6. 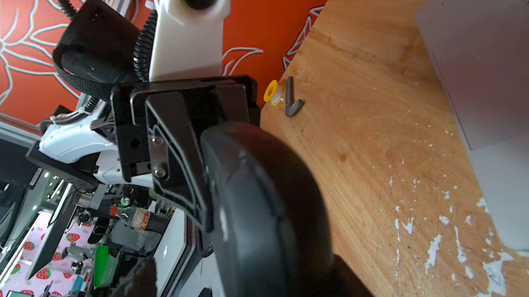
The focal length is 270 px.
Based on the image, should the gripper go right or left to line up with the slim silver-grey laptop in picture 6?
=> right
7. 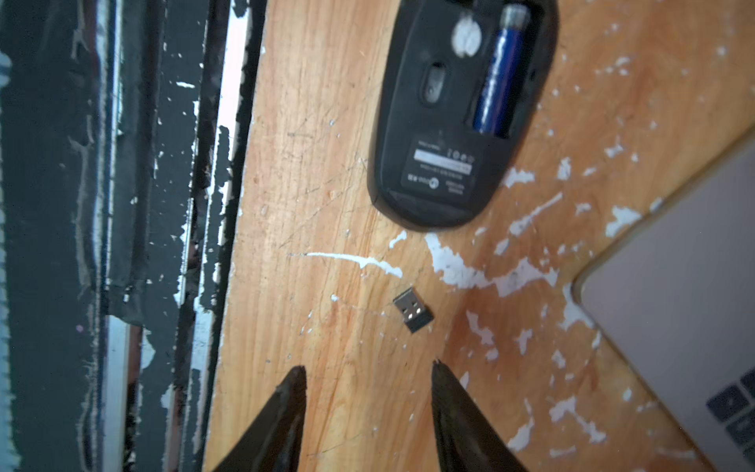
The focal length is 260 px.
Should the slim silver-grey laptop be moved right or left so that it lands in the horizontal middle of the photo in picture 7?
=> left
